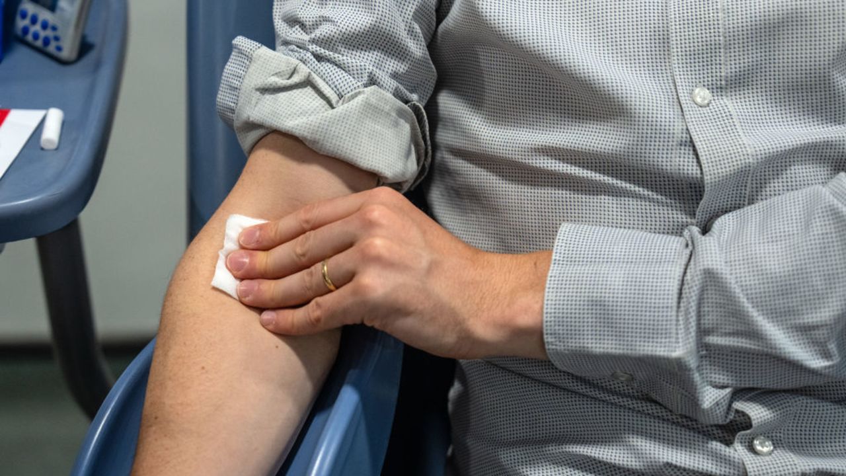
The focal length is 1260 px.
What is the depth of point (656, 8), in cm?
81.6
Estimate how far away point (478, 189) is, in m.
0.87
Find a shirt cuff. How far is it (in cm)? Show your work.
Position in the image: (322, 114)
Endpoints: (223, 75), (429, 157)
Apparent span = sqrt((429 - 223)^2 + (157 - 75)^2) = 222 px
True span: about 14.5 cm
Distance = focal length * true span / apparent span = 1260 * 14.5 / 222 = 82.3 cm
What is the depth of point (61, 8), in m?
1.01
